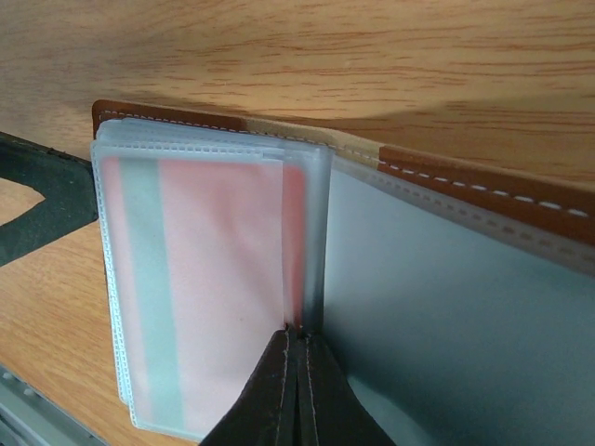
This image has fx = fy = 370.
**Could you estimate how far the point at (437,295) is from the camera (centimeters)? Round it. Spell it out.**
Seven centimetres.

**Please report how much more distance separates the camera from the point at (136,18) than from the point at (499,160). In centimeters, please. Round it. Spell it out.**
Four centimetres.

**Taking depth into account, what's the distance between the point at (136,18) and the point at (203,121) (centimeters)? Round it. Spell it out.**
Four centimetres.

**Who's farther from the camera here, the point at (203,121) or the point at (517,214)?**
The point at (203,121).

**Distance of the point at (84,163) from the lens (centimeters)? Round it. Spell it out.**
Ten centimetres.

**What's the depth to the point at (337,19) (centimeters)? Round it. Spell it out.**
Eight centimetres.

